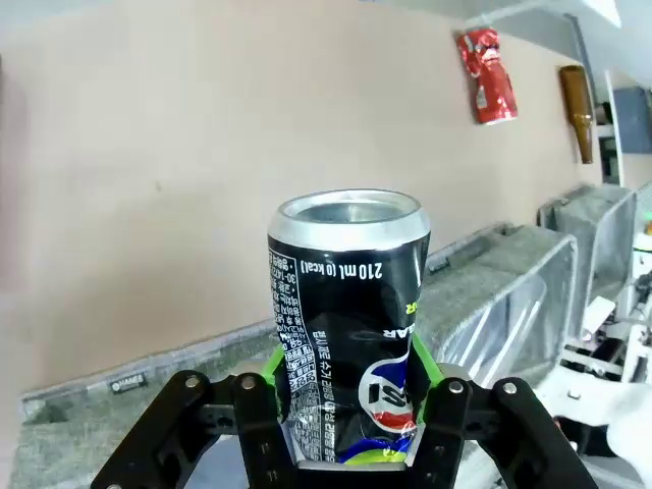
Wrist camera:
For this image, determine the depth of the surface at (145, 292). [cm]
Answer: Depth: 28.0cm.
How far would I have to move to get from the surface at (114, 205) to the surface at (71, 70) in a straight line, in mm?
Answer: I get 123mm.
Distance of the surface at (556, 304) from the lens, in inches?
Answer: Roughly 17.7in from the viewpoint.
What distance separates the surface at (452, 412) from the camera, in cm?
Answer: Close to 9.5cm.
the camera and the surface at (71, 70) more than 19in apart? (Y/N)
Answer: N.
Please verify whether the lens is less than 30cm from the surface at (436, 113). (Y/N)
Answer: N.
